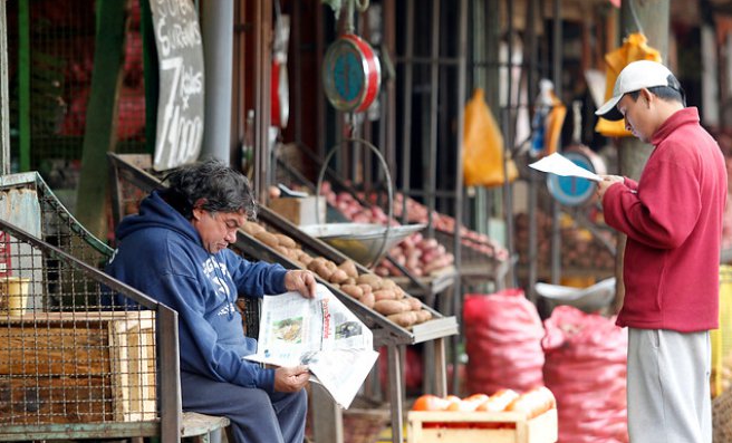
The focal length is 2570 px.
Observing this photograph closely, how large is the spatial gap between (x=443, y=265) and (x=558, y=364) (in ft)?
11.9

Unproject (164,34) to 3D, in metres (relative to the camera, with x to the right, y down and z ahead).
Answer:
(-0.86, -0.80, 11.05)

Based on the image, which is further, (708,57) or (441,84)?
(708,57)

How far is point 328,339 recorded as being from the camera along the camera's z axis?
9.37 m

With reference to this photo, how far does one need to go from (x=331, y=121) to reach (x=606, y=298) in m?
4.20

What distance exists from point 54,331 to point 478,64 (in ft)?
44.2

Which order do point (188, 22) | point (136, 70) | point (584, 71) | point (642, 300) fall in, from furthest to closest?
point (584, 71) → point (136, 70) → point (188, 22) → point (642, 300)

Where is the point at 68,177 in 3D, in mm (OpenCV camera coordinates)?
(-1643, -240, 14219)

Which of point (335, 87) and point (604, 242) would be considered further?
point (604, 242)

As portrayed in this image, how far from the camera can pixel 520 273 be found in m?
23.1

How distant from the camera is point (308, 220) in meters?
13.8

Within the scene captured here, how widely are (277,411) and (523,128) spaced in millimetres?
19054

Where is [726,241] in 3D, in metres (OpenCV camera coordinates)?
(3.53, 0.20, 25.14)

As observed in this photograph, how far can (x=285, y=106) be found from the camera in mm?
15906

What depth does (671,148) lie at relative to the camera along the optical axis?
9.29 m

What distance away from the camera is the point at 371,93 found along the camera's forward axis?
14.4 meters

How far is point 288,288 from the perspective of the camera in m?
9.99

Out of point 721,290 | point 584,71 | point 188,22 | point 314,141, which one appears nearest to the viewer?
point 188,22

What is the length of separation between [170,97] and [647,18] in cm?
409

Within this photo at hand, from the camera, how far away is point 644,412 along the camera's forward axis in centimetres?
973

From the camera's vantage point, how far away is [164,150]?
439 inches

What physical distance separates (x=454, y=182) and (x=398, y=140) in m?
1.44

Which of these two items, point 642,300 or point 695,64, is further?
point 695,64
